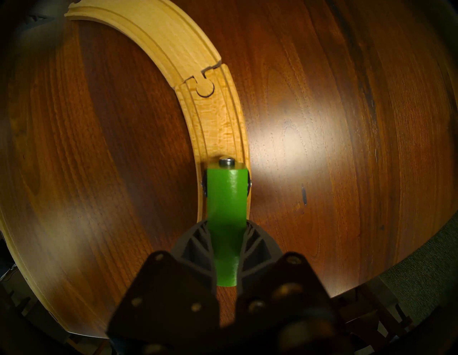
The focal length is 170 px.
How wide is the train at pixel (227, 198) from the gripper's point of view? Roughly is fine. Tell me briefly. 23 mm or so.
